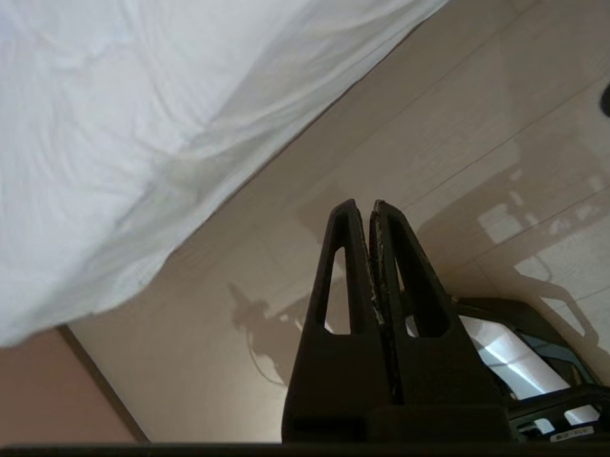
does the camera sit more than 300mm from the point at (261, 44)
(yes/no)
Yes.
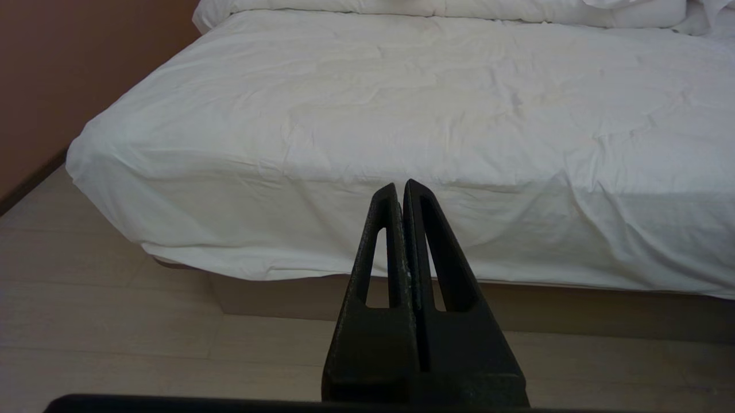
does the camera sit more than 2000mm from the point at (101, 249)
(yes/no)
No.
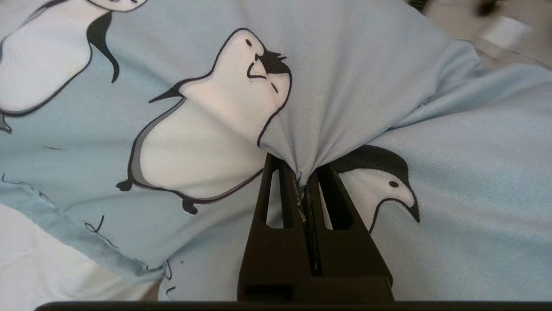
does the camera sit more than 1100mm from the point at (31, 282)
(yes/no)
No.
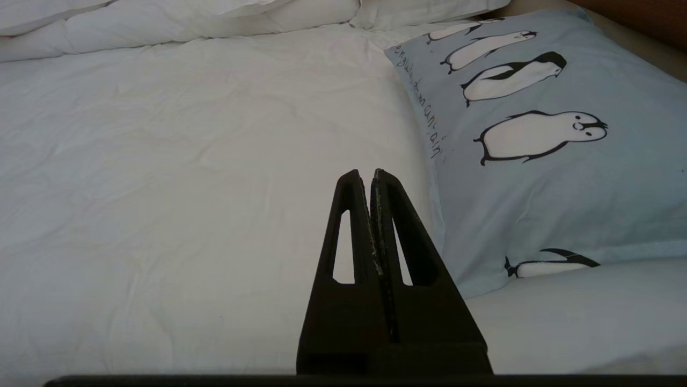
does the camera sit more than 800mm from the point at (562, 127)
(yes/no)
No.
